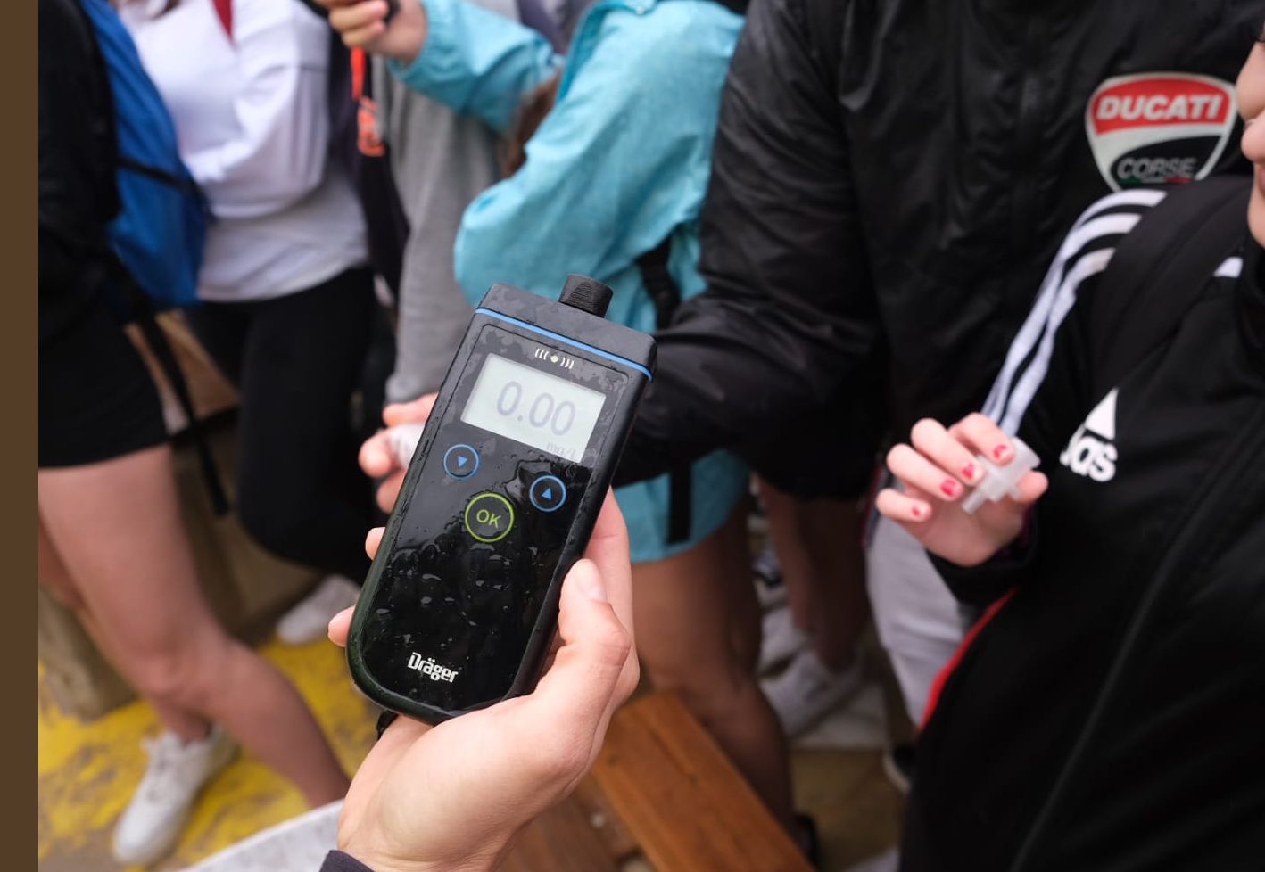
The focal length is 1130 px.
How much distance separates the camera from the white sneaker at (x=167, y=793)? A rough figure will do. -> Looks like 51 in.
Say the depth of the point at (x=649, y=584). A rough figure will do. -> Looks like 39 in.
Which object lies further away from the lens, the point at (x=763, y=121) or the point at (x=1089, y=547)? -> The point at (x=763, y=121) is the farther one.
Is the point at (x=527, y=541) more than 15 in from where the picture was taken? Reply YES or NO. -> YES
